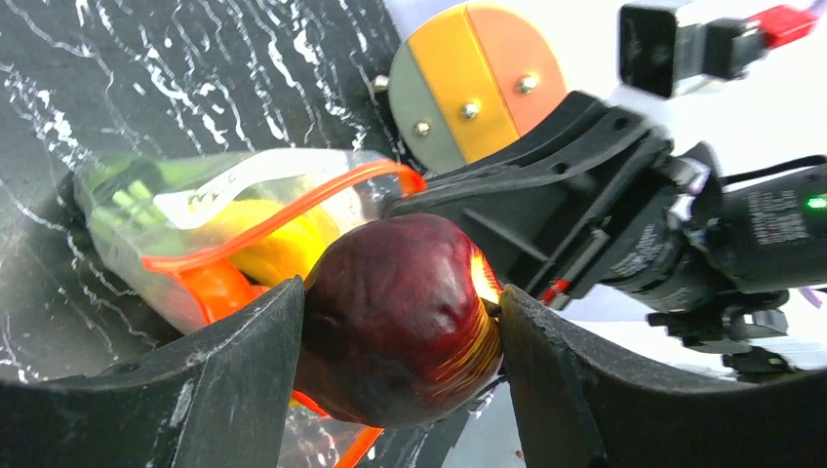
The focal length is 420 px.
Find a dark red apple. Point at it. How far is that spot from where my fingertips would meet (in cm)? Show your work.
Where the fingertips would meet: at (400, 291), depth: about 14.9 cm
Dark red apple: at (400, 356), depth: about 12.4 cm
Ahead = object depth - fingertip depth = 12.4 - 14.9 = -2.5 cm
Right of the fingertips: about 0.0 cm
Down from the fingertips: about 1.6 cm
Total distance = sqrt(ahead^2 + right^2 + down^2) = sqrt((-2.5)^2 + 0.0^2 + 1.6^2) = 3.0 cm
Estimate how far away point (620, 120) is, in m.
0.187
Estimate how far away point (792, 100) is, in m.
0.539
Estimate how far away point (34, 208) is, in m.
0.281
